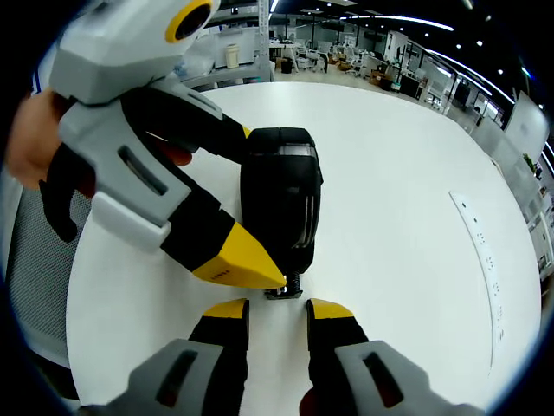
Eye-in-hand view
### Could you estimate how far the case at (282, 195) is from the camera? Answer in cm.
8 cm

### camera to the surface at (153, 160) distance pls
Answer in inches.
2 in

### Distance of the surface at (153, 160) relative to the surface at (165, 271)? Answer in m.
0.12 m

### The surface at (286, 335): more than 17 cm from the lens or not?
no

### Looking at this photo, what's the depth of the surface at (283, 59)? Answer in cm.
295 cm

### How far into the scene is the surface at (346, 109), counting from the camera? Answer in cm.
32 cm

